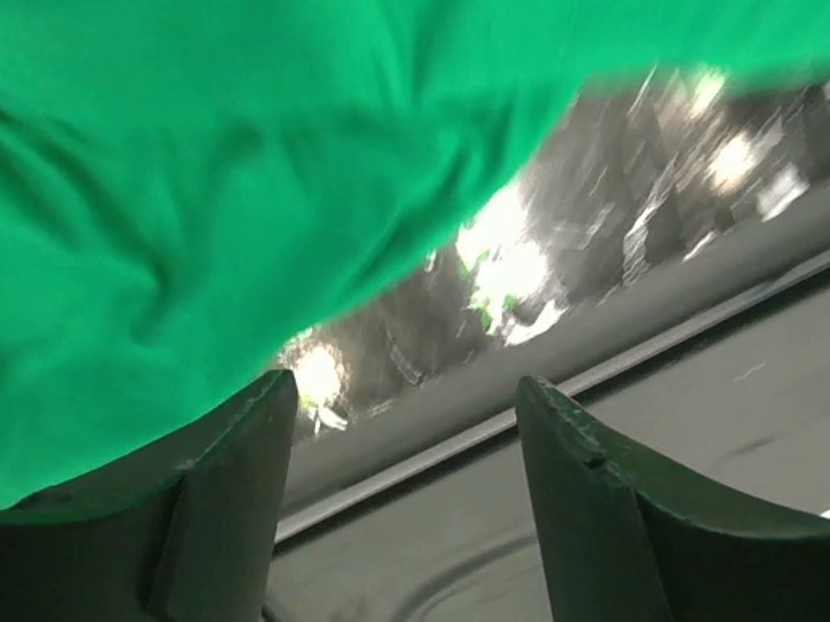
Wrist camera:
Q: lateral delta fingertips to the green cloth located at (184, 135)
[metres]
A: Left by 0.068 meters
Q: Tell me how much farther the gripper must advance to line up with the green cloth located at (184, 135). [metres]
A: ~0.079 meters
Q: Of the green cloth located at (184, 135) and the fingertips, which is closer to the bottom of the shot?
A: The fingertips
